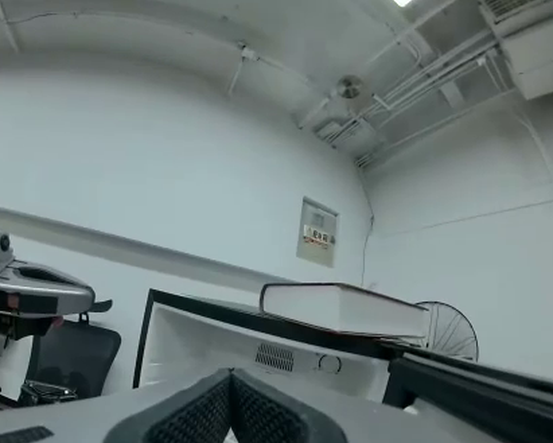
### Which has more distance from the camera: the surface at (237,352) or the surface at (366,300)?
the surface at (237,352)

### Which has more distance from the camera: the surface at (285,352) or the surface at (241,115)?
the surface at (241,115)

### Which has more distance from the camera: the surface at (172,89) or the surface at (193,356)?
the surface at (172,89)

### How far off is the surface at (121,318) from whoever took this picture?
roughly 0.910m

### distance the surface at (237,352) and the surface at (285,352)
roughly 0.121m

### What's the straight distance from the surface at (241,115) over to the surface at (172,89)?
roughly 0.598m

